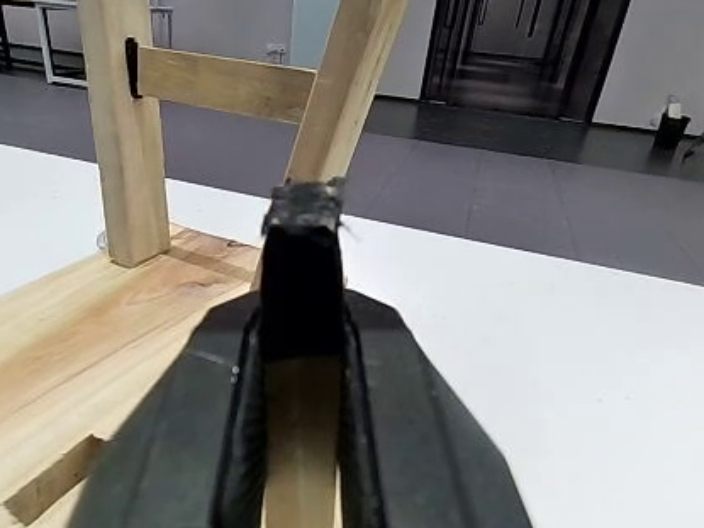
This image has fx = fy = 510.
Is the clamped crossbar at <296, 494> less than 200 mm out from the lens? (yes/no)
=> Yes
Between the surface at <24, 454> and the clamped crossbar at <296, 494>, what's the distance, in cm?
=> 11 cm
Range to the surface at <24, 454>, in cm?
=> 15 cm
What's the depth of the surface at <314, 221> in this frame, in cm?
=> 8 cm
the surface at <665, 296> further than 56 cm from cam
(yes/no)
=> No
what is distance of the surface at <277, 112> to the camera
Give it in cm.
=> 23 cm
